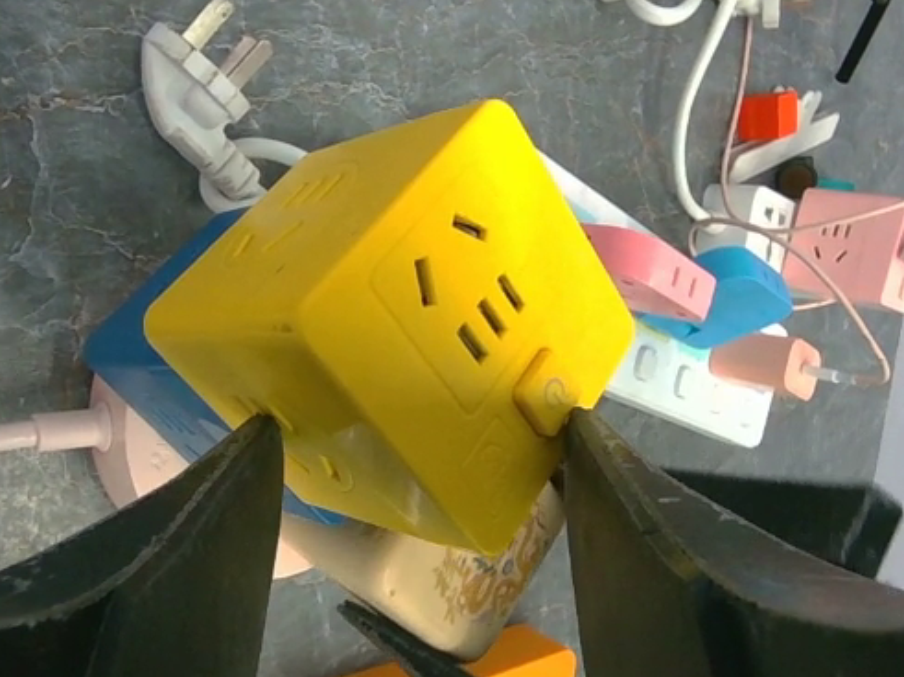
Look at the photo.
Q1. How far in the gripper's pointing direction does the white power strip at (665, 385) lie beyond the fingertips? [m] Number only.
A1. 0.154

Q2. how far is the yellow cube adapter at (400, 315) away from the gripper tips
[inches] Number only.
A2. 1.4

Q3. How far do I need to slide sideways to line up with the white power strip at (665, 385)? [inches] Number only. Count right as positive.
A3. +4.9

